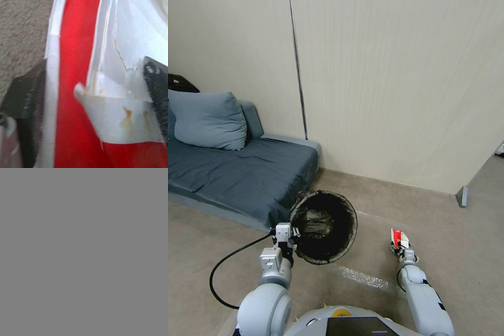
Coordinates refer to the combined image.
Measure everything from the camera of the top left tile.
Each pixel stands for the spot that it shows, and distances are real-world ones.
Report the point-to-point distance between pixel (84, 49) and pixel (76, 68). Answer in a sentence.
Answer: In the real scene, pixel (84, 49) and pixel (76, 68) are separated by 0.5 inches, point to point.
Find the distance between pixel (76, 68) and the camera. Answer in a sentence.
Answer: From the lens, pixel (76, 68) is about 5.6 inches away.
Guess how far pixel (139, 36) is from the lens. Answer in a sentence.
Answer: The depth at pixel (139, 36) is 5.7 inches.
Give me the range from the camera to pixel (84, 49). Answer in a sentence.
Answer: The distance between the camera and pixel (84, 49) comes out to 5.7 inches.
